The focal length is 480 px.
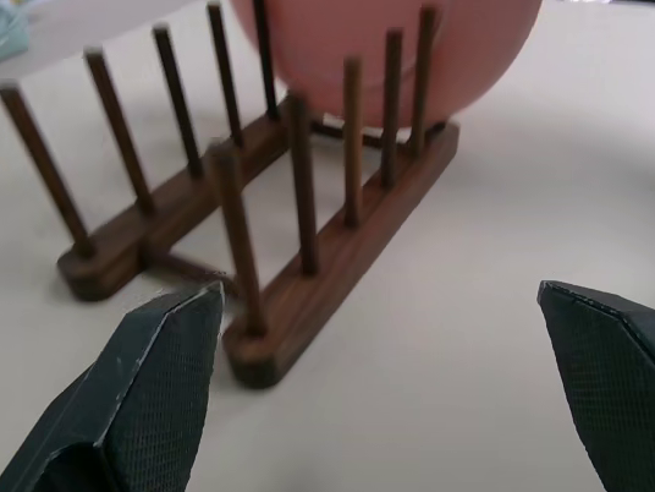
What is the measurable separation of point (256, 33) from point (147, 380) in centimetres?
25.7

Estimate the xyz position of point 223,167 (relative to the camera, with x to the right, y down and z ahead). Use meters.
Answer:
(-0.028, -0.021, 0.132)

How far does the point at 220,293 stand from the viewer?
0.101 m

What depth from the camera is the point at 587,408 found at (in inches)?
3.28

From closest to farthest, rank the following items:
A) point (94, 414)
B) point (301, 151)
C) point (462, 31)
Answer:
point (94, 414)
point (301, 151)
point (462, 31)

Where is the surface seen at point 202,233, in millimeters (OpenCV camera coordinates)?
(-65, -7, 254)

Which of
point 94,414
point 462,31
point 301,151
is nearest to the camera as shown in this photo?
point 94,414

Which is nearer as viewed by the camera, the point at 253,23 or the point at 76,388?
the point at 76,388

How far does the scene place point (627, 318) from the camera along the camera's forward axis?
2.88 inches

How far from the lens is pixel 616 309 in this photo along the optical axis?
0.076m

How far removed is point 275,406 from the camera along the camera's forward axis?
0.579 feet

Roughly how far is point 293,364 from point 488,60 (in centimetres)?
17.7

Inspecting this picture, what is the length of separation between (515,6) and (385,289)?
5.65 inches

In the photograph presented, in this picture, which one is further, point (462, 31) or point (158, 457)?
point (462, 31)

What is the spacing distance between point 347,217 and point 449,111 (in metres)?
0.099

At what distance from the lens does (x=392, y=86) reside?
0.730 ft

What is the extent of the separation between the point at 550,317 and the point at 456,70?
18.4 centimetres

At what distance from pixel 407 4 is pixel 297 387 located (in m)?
0.189

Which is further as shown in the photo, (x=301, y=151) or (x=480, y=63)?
(x=480, y=63)

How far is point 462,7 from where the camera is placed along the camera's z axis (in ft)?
0.745

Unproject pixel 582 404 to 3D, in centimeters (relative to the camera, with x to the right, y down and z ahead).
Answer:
(4.6, 2.9, 8.5)

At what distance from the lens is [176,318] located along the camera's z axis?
7.9cm

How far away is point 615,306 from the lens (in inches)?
3.06
